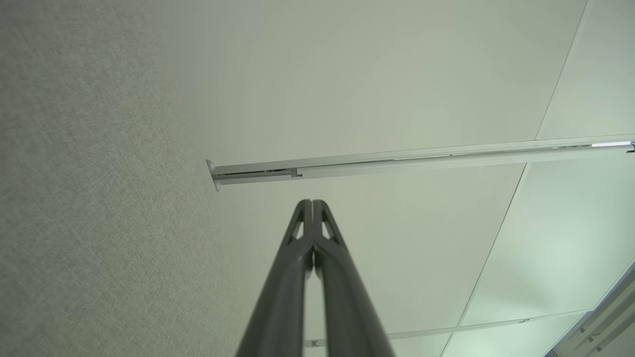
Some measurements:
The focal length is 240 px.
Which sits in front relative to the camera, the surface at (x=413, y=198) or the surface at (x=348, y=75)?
the surface at (x=348, y=75)
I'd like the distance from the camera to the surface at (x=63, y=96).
6.0 inches
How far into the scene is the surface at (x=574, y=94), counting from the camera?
26.9 inches
